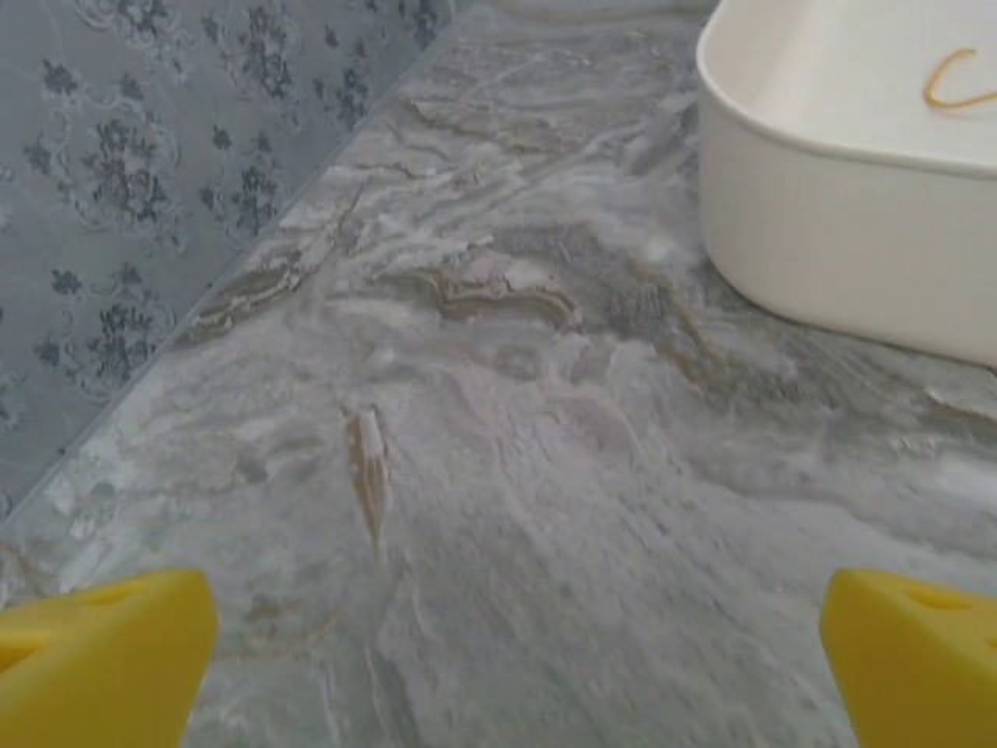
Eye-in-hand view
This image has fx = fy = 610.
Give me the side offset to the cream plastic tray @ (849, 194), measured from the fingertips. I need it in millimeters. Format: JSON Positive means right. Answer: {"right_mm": 83}
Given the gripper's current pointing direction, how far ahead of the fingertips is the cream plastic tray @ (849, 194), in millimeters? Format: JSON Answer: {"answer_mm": 88}
